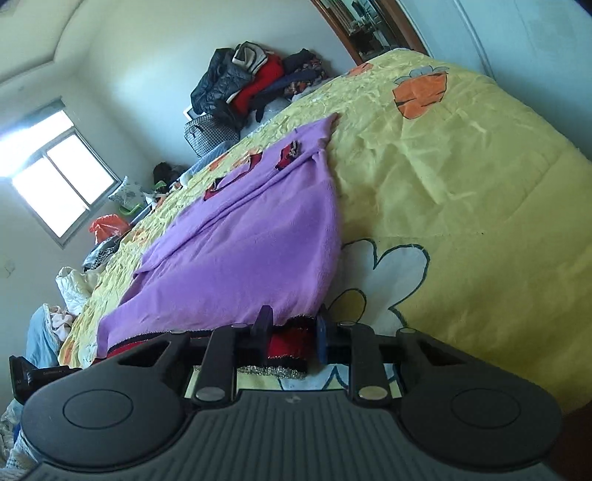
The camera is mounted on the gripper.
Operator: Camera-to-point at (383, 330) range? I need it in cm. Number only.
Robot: 12.2
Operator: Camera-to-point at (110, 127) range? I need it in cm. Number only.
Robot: 271.4
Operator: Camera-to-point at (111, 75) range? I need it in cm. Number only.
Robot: 232.0
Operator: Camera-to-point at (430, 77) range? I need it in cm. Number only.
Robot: 31.8
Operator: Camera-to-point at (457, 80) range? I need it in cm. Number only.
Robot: 25.7
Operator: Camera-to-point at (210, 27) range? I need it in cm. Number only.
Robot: 196.2
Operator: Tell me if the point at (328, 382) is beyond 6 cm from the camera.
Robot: Yes
